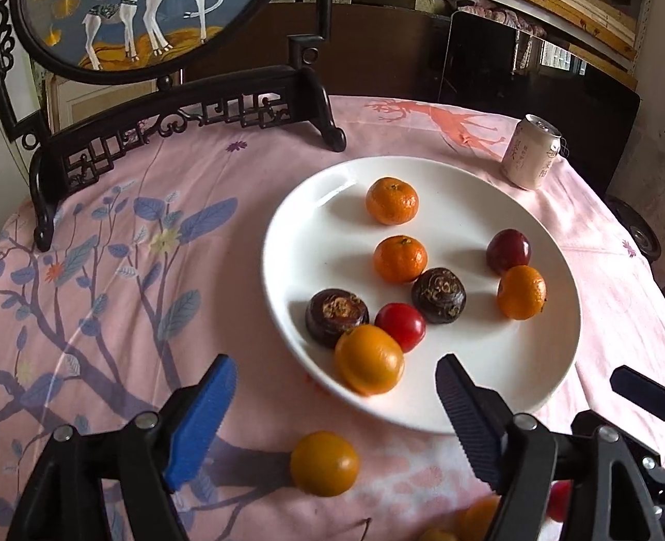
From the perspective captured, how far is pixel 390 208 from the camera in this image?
0.826 feet

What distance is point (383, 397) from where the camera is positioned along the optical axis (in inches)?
6.61

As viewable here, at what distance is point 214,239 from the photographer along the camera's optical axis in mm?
250

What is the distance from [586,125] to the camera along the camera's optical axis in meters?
1.092

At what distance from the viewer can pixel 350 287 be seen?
0.757ft

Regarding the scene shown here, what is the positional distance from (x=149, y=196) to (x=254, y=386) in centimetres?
23.2

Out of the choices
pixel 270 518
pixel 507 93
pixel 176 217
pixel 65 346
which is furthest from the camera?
pixel 507 93

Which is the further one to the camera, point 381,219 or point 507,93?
point 507,93

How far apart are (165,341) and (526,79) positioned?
2676 mm

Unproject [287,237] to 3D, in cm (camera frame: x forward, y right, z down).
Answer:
(23.2, -3.3, -2.4)

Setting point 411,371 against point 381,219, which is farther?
point 381,219

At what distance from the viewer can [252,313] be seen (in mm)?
212

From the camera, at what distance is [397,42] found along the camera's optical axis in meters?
0.799

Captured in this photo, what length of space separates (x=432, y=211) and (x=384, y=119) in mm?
227

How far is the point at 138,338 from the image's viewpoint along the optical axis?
0.195 metres

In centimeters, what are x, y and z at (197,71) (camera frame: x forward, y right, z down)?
(84.9, -45.6, -67.1)

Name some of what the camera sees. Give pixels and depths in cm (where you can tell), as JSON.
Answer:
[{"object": "orange kumquat", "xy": [368, 359], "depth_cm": 15.7}, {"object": "white plate", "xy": [490, 385]}, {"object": "loose kumquat", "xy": [325, 463], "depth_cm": 13.3}, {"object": "drink can", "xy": [532, 152], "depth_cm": 31.3}]

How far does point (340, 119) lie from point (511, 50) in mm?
2305
